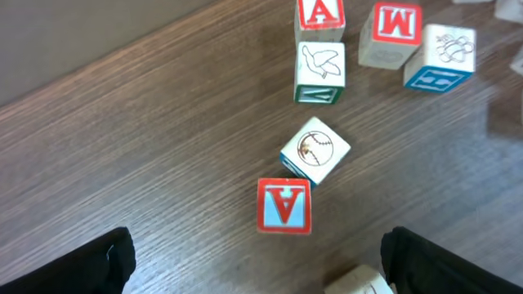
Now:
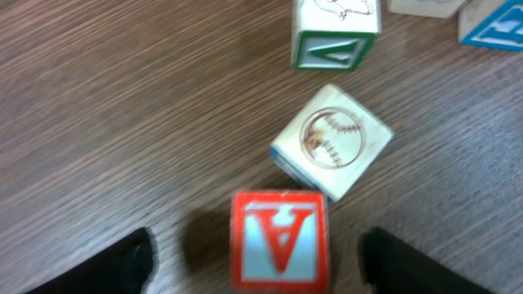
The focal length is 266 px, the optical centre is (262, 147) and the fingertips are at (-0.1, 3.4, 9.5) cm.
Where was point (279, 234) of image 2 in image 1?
[284, 202]
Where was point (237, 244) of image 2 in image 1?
[260, 207]
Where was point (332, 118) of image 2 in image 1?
[315, 137]
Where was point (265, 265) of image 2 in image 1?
[276, 219]
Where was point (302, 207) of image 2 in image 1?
[297, 188]
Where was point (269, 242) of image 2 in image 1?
[278, 206]
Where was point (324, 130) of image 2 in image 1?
[311, 143]
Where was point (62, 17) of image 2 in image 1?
[140, 64]
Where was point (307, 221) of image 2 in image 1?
[300, 195]
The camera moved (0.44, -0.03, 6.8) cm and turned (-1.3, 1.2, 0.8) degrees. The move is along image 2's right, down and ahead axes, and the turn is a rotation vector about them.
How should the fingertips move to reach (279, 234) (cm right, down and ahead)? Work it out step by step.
In image 1: (284, 202)
Lens distortion: small
Without the rotation = (284, 202) rotated by (1.3, -1.2, -0.8) degrees = (279, 195)
Disparity in y = 195 - 234 = -39 px
Pixels from centre = 195 - 147 = 48 px
Depth = (focal length * move down - pixels from centre * move ahead) / disparity = (266 * (-0.03) - 48 * 6.8) / (-39) = (-7.98 - 326.4) / (-39) = -334.38 / (-39) = 8.6 cm
Right of the camera = (x - centre x) * depth / focal length = (279 - 262) * 8.6 / 266 = 0.5 cm
Down from the camera = (y - centre y) * depth / focal length = (234 - 147) * 8.6 / 266 = 2.8 cm
From the fingertips = (right, down, depth) - fingertips = (0.5, 2.8, 8.6) - (-0.1, 3.4, 9.5) = (0.6, -0.6, -0.9) cm
Between the fingers? yes
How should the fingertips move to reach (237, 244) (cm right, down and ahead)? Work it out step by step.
In image 1: (260, 207)
Lens distortion: small
Without the rotation = (260, 207) rotated by (1.3, -1.2, -0.8) degrees = (255, 201)
Disparity in y = 201 - 244 = -43 px
Pixels from centre = 201 - 147 = 54 px
Depth = (focal length * move down - pixels from centre * move ahead) / disparity = (266 * (-0.03) - 54 * 6.8) / (-43) = (-7.98 - 367.2) / (-43) = -375.18 / (-43) = 8.7 cm
Right of the camera = (x - centre x) * depth / focal length = (237 - 262) * 8.7 / 266 = -0.8 cm
Down from the camera = (y - centre y) * depth / focal length = (244 - 147) * 8.7 / 266 = 3.2 cm
From the fingertips = (right, down, depth) - fingertips = (-0.8, 3.2, 8.7) - (-0.1, 3.4, 9.5) = (-0.7, -0.2, -0.8) cm
Between the fingers? yes
